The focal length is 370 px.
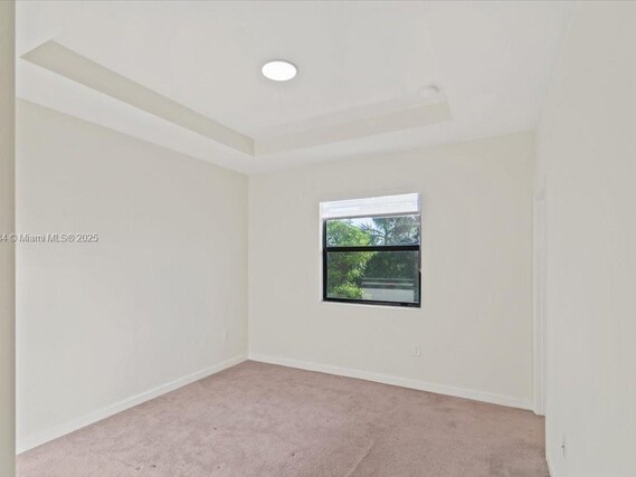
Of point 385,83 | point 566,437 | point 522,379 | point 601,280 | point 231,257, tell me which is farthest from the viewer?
point 231,257

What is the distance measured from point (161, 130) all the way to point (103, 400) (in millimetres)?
2326

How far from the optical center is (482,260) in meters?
3.51

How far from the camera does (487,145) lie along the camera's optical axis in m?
3.50

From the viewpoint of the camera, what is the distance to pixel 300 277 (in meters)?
4.50

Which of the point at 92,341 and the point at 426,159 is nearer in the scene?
the point at 92,341

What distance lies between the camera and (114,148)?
323cm

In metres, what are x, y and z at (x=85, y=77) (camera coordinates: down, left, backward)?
(-1.04, 1.51, -2.41)

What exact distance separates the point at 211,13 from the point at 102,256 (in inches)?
85.1

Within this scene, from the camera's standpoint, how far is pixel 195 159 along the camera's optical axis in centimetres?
404

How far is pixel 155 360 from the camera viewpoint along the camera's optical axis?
11.7ft

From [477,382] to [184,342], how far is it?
115 inches

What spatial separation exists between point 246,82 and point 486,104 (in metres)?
1.76

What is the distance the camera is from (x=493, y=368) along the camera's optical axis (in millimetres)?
3432

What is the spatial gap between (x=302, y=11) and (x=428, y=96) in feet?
4.62

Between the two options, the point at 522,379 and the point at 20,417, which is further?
the point at 522,379

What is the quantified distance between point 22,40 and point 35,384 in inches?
88.5

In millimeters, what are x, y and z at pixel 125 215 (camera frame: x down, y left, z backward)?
(-210, 1715, -3315)

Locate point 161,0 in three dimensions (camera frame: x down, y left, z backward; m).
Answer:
(-1.20, 0.79, -1.88)

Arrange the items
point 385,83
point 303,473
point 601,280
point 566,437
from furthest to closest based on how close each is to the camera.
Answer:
1. point 385,83
2. point 303,473
3. point 566,437
4. point 601,280

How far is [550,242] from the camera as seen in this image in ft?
7.34

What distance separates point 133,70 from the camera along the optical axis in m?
2.55

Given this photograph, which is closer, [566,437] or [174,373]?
[566,437]
